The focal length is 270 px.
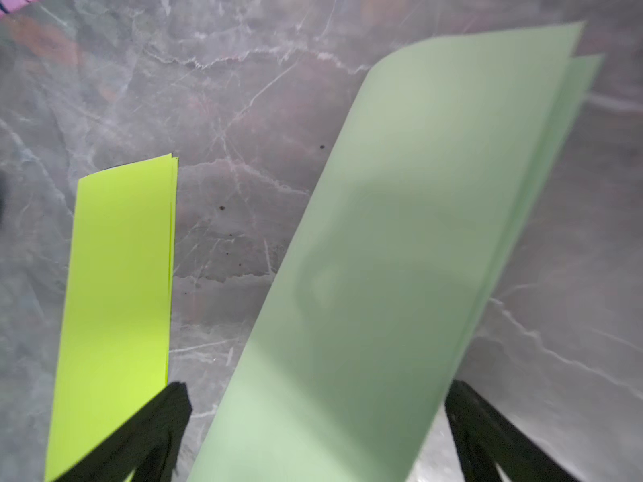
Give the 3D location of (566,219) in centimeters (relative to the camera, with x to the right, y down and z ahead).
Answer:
(11.7, -0.9, 12.8)

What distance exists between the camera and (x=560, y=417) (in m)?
0.118

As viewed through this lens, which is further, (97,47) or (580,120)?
(97,47)

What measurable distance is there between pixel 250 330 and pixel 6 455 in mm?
238

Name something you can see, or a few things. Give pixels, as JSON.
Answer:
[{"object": "pale green paper", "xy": [388, 270]}]

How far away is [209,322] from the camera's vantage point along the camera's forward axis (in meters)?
0.177

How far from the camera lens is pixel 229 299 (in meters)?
0.175

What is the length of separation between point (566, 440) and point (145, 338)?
0.243 m

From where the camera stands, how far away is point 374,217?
0.151 metres

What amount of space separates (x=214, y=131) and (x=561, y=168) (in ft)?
0.704

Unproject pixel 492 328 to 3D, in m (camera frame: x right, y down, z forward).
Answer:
(0.083, 0.040, 0.130)

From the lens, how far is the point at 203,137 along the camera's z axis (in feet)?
0.671

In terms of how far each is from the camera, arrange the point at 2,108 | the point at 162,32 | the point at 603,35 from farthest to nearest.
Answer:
the point at 2,108 → the point at 162,32 → the point at 603,35

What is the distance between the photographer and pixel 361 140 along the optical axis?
0.533 feet

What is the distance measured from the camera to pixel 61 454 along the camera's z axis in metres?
0.197

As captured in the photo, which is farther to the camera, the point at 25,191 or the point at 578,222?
the point at 25,191

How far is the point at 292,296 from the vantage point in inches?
6.29

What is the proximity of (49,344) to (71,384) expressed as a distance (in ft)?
0.135
